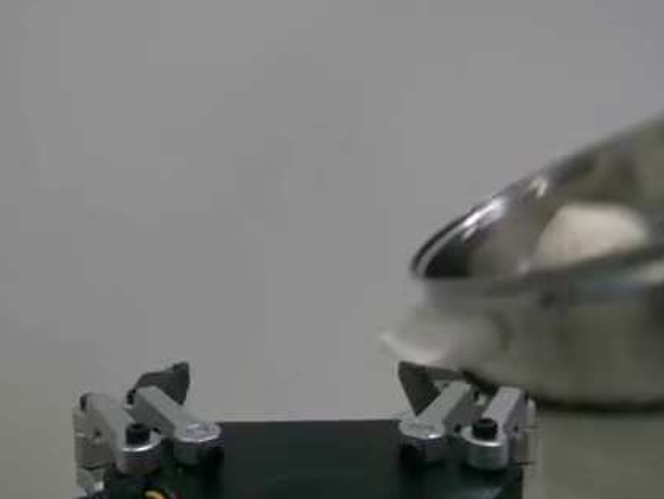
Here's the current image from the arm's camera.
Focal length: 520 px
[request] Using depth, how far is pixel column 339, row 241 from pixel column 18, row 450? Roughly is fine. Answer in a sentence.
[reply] Measured in 3D, the distance from pixel column 339, row 241 to pixel column 18, row 450 is 18 inches.
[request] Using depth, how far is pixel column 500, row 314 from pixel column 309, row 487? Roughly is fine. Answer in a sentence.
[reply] Measured in 3D, the distance from pixel column 500, row 314 to pixel column 309, row 487 is 6 inches.
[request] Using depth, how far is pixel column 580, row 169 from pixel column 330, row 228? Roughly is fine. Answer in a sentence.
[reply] Measured in 3D, the distance from pixel column 580, row 169 to pixel column 330, row 228 is 11 inches.
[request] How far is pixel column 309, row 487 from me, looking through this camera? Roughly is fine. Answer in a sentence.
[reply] Along the camera's viewing axis, pixel column 309, row 487 is 6 inches out.
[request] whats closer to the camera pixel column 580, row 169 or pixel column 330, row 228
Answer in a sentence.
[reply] Comparing pixel column 580, row 169 and pixel column 330, row 228, the smaller distance from the camera belongs to pixel column 580, row 169.
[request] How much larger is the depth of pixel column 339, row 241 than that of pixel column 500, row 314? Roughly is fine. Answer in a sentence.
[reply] Relative to pixel column 500, row 314, pixel column 339, row 241 is further back by 14 inches.
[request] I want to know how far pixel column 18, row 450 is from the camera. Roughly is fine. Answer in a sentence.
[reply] From the lens, pixel column 18, row 450 is about 23 inches away.
